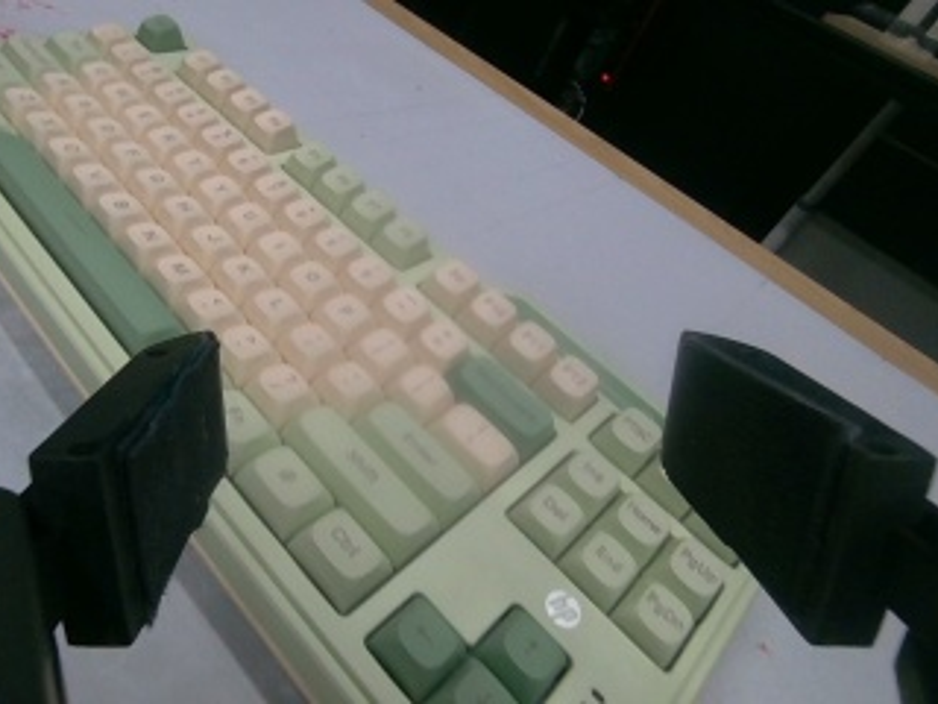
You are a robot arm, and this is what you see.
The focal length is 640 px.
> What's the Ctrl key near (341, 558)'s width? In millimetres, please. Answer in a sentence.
It measures about 17 mm.
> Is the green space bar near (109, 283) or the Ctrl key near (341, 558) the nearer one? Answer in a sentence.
The Ctrl key is the nearer one.
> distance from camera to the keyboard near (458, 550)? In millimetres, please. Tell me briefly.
Approximately 174 mm.
